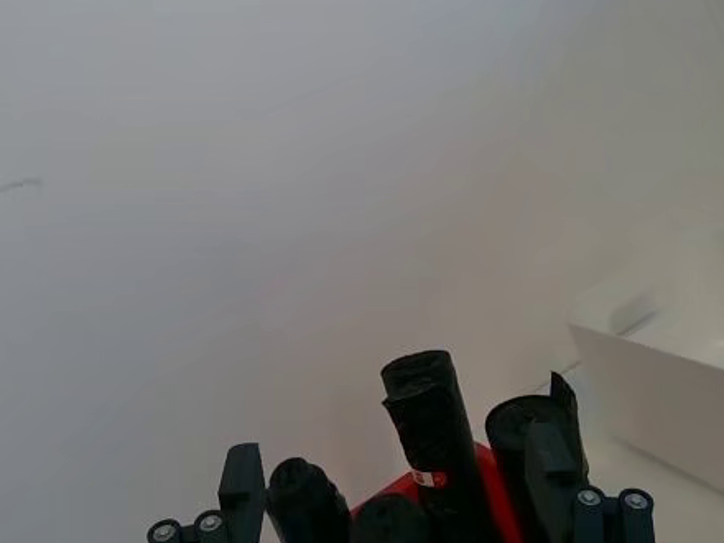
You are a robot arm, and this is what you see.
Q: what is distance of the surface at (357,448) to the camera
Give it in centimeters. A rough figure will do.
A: 57
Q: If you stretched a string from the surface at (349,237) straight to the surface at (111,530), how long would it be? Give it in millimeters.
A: 283
